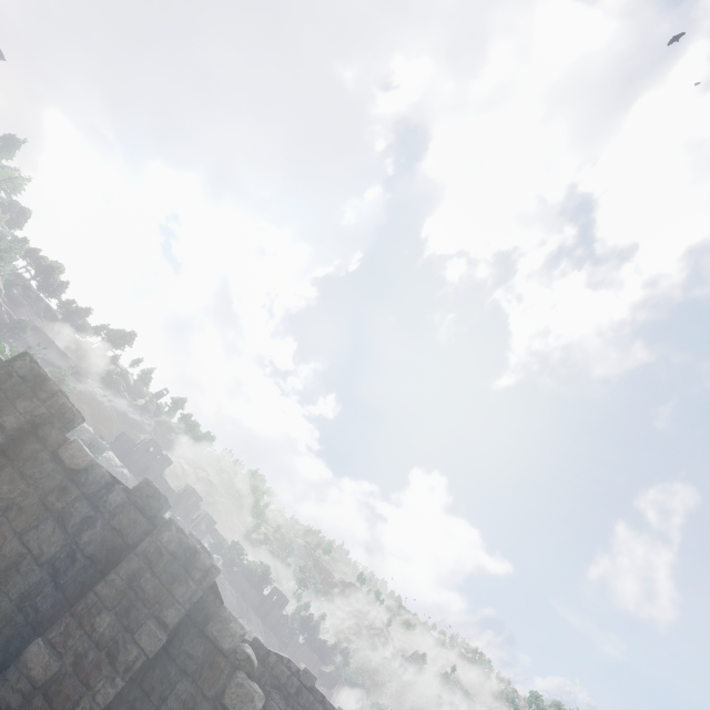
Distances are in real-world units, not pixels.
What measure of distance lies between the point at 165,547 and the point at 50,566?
172 cm

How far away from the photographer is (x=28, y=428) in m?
6.36

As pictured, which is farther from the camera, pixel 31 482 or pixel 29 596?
pixel 31 482

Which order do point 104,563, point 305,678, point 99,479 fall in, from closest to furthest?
point 104,563 → point 99,479 → point 305,678

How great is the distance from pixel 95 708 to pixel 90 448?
43636 millimetres

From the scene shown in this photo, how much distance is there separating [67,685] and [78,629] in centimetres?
61

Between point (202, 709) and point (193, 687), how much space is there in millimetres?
321

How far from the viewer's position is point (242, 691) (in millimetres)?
5582

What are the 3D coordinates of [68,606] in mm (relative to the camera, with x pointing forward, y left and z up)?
(5469, 4418, -3871)

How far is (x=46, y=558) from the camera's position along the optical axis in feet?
18.6

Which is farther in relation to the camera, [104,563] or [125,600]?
[104,563]

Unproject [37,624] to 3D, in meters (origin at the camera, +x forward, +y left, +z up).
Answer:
(5.27, 4.72, -3.99)

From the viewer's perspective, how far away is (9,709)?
454cm

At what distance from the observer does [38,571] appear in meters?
5.56

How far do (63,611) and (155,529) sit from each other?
156 cm

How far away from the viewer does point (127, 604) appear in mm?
5402

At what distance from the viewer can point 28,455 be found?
627 centimetres

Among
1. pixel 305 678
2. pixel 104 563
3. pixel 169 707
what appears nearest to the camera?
pixel 169 707

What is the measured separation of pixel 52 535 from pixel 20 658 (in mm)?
1607

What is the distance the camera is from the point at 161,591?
18.4 ft

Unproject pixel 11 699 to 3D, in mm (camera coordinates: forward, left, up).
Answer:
(4590, 4439, -4454)

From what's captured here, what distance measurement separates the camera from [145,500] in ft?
21.1

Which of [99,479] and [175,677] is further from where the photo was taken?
[99,479]
